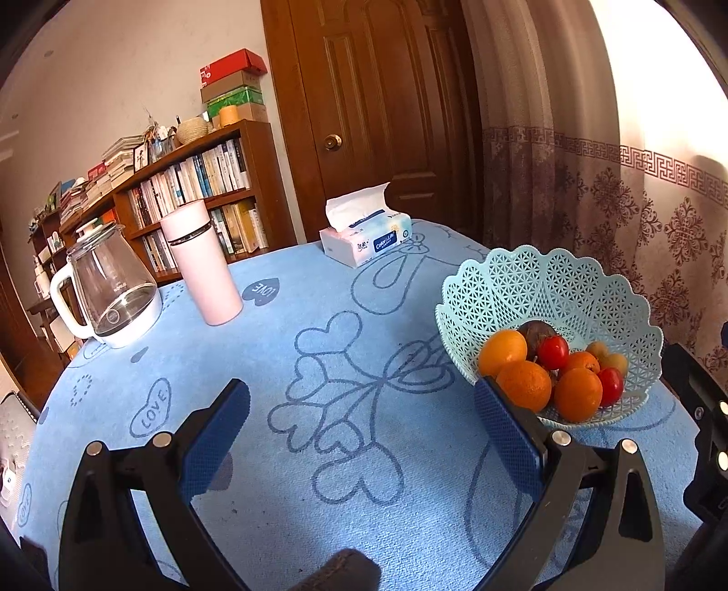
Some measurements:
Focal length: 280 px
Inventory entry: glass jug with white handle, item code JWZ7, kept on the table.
Determine whether the wooden door at (378, 114) or the tissue box at (364, 241) is closer to the camera. -> tissue box
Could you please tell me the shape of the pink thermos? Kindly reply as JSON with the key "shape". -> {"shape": "cylindrical"}
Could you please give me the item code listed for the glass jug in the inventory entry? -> JWZ7
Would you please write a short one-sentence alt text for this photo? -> A robot gripper reaches over a table with a blue patterned cloth, holding a fruit basket, a tissue box, a thermos and a glass jug.
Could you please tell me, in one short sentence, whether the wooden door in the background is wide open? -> No, the wooden door is closed.
